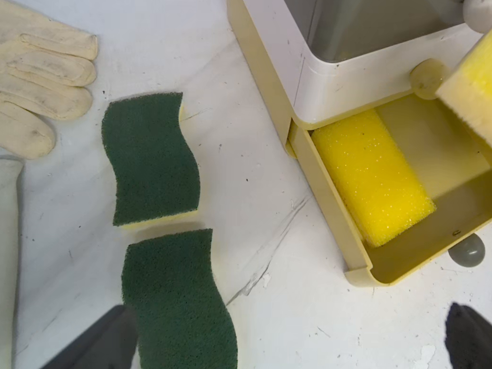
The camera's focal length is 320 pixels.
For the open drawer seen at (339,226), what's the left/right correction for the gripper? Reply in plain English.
Estimate: 3.8 centimetres right.

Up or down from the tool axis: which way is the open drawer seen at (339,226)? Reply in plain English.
Shift down.

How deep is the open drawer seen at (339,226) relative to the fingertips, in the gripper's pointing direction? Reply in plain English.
Approximately 14.8 centimetres.

